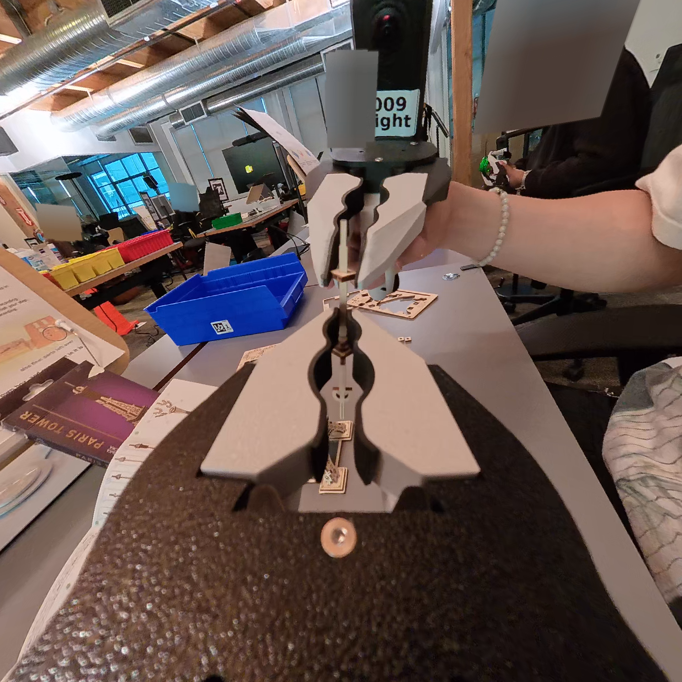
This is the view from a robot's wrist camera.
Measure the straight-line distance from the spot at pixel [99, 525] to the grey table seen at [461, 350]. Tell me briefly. Roughly 44.5 cm in a straight line.
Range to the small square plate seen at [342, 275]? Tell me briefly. Approximately 13.1 cm.
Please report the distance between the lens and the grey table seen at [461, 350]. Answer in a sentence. The grey table seen at [461, 350] sits about 39.6 cm away.
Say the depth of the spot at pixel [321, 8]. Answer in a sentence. That's 411.7 cm.
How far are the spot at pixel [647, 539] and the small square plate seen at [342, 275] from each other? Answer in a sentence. The distance is about 27.6 cm.
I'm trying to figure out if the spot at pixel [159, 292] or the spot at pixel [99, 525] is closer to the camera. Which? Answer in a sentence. The closer one is the spot at pixel [99, 525].
